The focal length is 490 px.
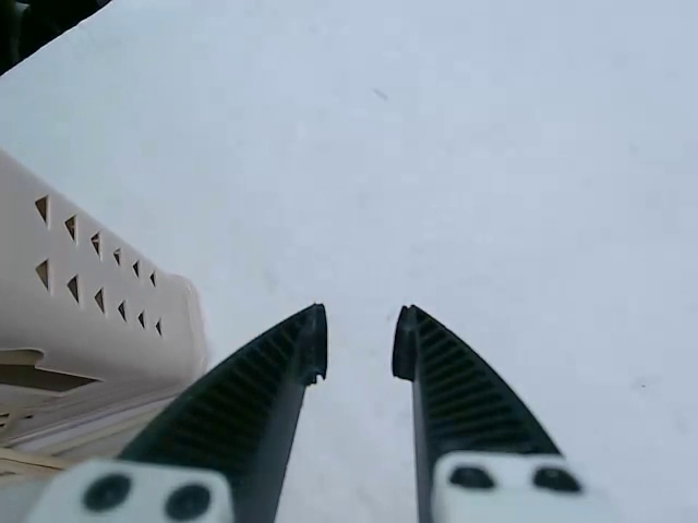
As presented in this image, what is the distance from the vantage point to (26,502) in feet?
0.897

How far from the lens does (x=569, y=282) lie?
27.5cm

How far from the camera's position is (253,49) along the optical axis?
0.369 meters

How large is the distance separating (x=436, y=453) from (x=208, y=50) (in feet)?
1.217

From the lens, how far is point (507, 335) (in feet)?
0.884

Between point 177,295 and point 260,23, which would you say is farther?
point 260,23

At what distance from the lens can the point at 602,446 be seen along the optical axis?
244mm

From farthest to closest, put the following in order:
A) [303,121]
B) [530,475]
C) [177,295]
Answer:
[303,121]
[177,295]
[530,475]

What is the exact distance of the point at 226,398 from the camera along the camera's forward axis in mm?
98

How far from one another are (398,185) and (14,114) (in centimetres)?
30.8

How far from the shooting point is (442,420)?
94 millimetres

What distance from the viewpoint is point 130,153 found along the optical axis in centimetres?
35.1

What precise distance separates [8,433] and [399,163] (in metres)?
0.267

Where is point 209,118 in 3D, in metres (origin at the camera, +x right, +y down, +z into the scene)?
(-0.108, -0.103, 0.352)

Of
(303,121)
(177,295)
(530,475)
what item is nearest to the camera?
(530,475)

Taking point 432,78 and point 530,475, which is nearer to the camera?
point 530,475

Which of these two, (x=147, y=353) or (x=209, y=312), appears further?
(x=209, y=312)

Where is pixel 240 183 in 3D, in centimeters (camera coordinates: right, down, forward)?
(-8.1, -5.2, 32.9)

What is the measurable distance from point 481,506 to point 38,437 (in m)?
0.298

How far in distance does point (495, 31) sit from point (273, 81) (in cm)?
16.1

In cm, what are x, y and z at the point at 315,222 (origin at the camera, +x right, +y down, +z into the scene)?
(-2.9, -2.5, 31.1)

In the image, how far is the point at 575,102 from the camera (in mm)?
315

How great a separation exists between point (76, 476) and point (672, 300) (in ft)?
0.926
